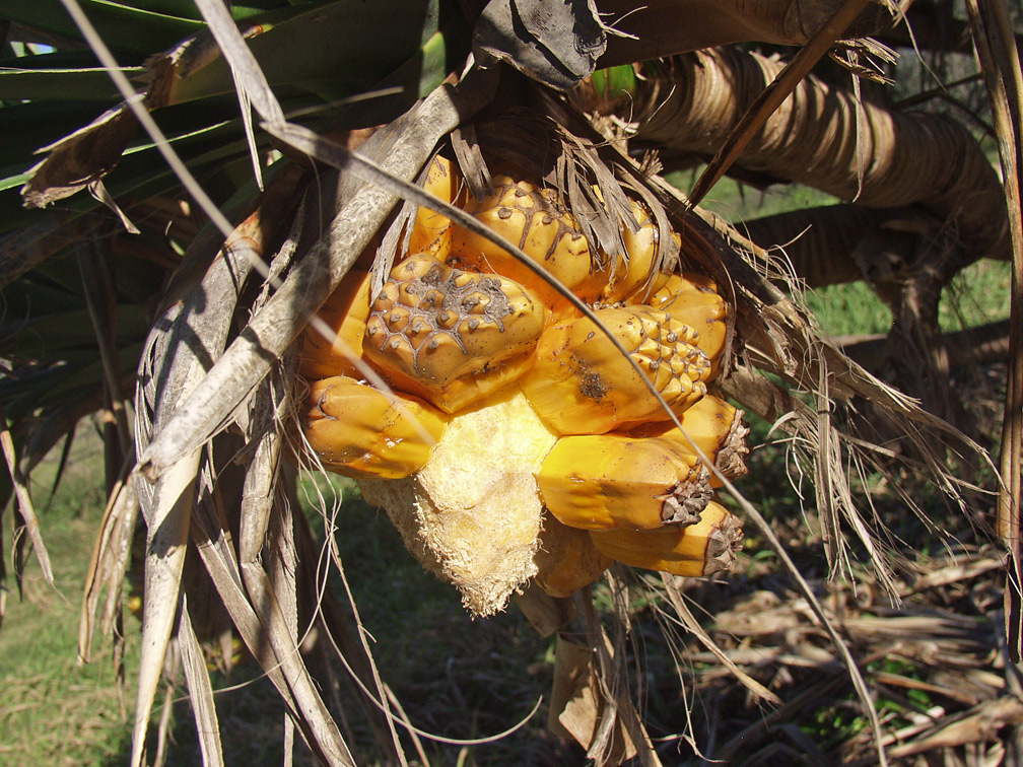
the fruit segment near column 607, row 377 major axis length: 7.8cm
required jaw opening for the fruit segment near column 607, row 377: 5.0cm
